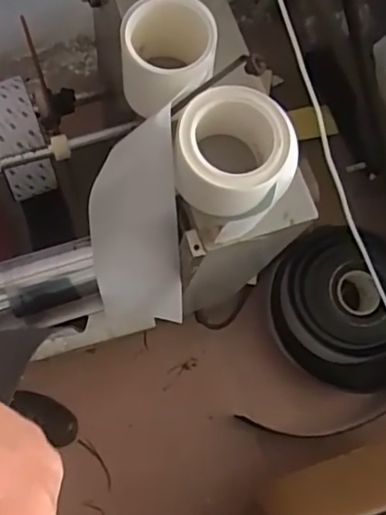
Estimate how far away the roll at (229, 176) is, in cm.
59.6
